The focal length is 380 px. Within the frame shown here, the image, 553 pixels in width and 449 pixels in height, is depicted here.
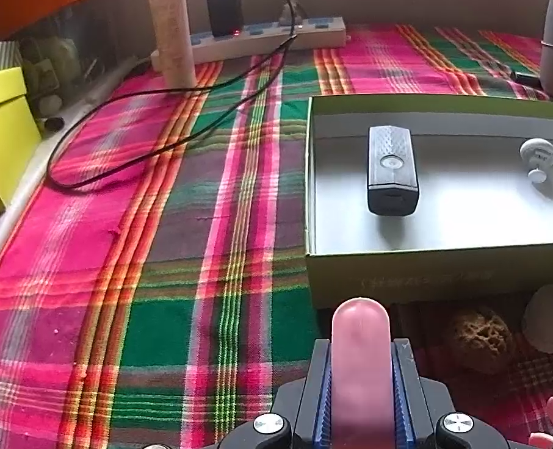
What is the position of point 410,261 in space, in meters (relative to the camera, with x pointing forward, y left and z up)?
(0.136, -0.050, -0.014)

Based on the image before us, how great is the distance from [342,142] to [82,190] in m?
0.205

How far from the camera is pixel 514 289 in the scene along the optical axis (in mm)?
144

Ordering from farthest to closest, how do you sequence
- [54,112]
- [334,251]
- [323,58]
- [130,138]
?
[54,112]
[323,58]
[130,138]
[334,251]

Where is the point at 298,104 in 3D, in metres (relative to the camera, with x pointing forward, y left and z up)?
(0.310, -0.016, 0.102)

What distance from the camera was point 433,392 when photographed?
0.082m

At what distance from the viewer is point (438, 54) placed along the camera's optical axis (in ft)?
1.299

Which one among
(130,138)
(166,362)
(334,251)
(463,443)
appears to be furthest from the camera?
(130,138)

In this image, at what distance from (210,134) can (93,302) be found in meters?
0.160

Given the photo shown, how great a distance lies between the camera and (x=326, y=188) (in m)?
0.221

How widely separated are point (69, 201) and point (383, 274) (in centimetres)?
24.4

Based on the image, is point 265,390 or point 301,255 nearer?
point 265,390

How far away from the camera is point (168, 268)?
19.7 centimetres

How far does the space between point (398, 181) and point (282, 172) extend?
8.2 centimetres

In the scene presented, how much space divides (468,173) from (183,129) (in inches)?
8.95

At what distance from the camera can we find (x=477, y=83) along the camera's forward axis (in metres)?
0.316

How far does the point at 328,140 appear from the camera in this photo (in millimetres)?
259

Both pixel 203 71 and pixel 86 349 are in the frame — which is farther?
pixel 203 71

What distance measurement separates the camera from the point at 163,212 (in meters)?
0.233

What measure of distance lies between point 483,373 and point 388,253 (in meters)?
0.060

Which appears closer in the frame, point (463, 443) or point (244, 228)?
point (463, 443)

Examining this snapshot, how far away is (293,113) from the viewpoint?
11.81 inches

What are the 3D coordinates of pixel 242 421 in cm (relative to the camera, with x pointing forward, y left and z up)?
(13.3, 1.7, -7.5)
